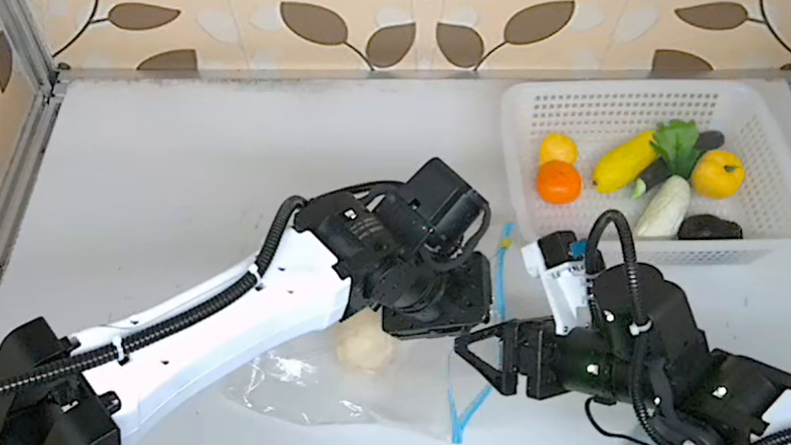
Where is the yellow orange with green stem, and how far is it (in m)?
(720, 173), 1.042 m
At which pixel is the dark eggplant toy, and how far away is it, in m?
(697, 225), 0.990 m
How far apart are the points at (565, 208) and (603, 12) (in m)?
0.313
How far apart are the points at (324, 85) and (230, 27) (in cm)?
16.4
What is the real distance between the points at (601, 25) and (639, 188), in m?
0.272
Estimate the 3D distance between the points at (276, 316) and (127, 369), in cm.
9.7
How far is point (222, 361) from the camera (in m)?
0.497
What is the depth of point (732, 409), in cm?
59.0
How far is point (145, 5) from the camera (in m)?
1.166
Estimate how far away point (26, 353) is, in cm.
46.0
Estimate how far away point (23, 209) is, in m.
1.096
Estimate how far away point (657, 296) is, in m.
0.618
